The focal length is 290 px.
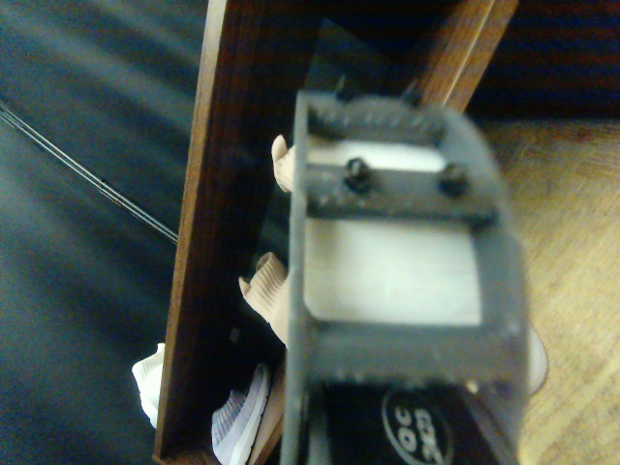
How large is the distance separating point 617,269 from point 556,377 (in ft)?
0.214

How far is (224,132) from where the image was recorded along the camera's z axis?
17.2cm

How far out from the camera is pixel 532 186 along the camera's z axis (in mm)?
218

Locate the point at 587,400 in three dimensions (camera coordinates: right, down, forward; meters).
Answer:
(0.145, 0.092, 0.134)

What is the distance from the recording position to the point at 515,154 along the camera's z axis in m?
0.248

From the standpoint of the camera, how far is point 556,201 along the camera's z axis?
193mm

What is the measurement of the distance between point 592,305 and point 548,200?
0.259 ft

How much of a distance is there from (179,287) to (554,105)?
12.83 inches

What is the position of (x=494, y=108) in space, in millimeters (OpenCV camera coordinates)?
(217, -106, 301)

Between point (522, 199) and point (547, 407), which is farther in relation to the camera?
point (522, 199)

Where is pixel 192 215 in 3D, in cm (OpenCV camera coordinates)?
(-6.2, 0.3, 18.7)

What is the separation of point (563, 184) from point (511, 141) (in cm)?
8.3

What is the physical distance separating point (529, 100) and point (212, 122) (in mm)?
277

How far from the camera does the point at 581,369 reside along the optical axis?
0.468ft

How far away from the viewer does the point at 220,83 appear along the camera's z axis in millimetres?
147

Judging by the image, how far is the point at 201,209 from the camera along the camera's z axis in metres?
0.189

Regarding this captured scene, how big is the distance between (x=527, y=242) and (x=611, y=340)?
0.266 ft

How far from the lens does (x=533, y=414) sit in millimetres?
159

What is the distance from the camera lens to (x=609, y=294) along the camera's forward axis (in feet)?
0.467
